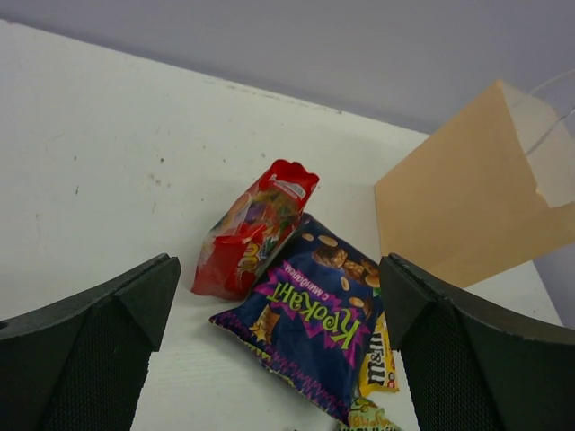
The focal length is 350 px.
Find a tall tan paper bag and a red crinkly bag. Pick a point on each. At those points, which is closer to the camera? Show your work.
Tall tan paper bag: pixel (476, 204), depth: about 42.4 cm
Red crinkly bag: pixel (238, 246), depth: about 35.3 cm
Compare the depths: 35.3 < 42.4
Closer: red crinkly bag
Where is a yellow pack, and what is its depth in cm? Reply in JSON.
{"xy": [378, 376], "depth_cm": 45.5}
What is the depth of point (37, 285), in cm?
36.1
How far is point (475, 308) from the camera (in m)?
0.08
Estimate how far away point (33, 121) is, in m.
0.44
